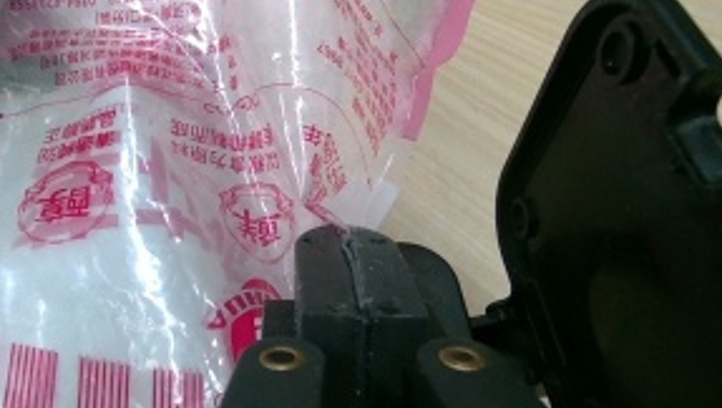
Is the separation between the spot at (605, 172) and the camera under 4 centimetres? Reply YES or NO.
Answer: NO
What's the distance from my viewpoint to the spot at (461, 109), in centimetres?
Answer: That's 29.3 centimetres.
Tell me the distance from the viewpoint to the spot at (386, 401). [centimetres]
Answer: The depth is 8.2 centimetres.
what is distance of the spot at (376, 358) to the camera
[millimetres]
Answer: That's 81 millimetres.
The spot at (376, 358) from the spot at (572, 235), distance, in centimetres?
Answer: The distance is about 5.8 centimetres.
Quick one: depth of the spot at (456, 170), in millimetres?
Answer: It's roughly 272 millimetres from the lens.
